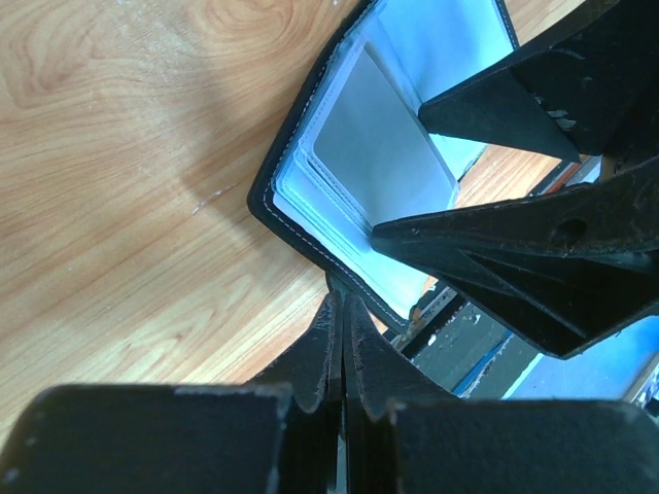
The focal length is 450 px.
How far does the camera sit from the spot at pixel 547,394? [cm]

40.2 cm.

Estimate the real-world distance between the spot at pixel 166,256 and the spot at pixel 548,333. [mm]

134 mm.

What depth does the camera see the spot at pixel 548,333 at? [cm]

14.8 cm.

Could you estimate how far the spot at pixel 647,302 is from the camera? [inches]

4.0 in.

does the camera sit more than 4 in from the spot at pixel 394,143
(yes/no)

Yes.

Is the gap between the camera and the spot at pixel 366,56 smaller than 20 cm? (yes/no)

Yes.

